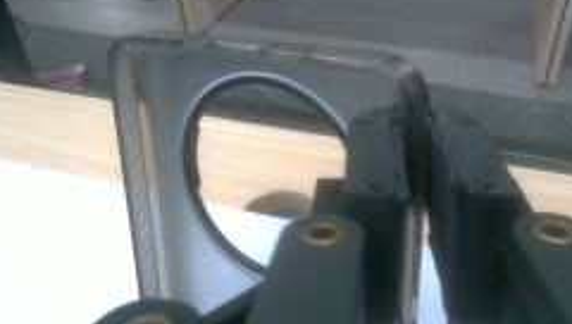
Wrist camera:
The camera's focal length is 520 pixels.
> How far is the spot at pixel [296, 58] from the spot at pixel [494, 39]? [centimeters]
about 179.6cm
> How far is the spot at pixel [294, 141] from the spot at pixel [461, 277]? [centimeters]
about 29.0cm
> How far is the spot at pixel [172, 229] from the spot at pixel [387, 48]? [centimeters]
about 162.6cm
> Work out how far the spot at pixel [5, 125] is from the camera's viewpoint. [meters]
about 0.417m
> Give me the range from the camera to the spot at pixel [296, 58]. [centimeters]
about 13.4cm
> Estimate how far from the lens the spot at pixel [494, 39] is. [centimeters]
about 172.3cm
